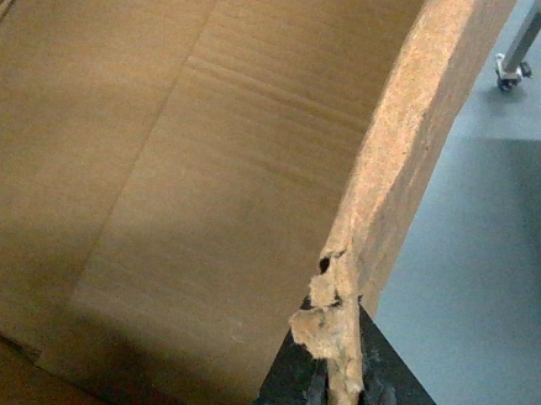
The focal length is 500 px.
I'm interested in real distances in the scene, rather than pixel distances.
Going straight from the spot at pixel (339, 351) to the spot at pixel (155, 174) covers 229 mm.
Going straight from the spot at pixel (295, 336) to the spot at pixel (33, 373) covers 225 mm.
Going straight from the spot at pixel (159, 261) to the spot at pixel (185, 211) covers 31 mm.
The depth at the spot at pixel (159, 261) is 273 mm.
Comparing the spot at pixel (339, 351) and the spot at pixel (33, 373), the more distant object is the spot at pixel (33, 373).
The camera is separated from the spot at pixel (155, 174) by 288 mm.
